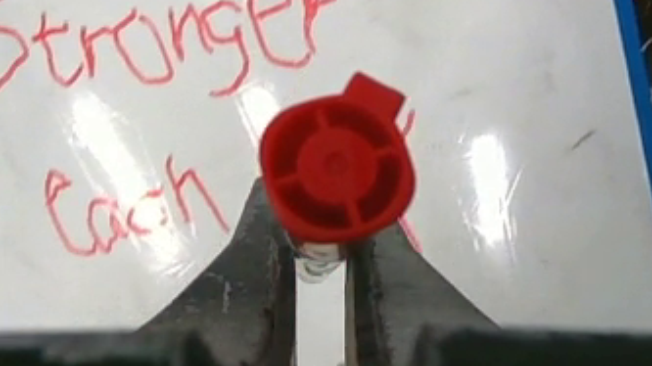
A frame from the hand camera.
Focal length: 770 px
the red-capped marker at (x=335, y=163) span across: 16mm
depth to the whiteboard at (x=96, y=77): 305mm
